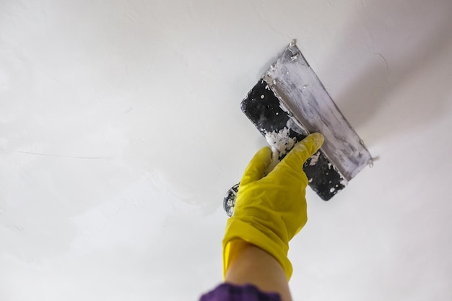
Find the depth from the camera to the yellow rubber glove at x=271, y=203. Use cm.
The yellow rubber glove at x=271, y=203 sits about 59.1 cm away.
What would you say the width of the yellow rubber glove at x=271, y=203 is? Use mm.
Best guess: 108 mm.
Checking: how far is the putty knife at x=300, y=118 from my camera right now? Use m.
Its depth is about 0.656 m.
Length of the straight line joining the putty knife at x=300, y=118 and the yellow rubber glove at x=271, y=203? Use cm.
The distance is about 15.3 cm.
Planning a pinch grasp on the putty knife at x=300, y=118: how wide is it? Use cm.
23.5 cm or so.
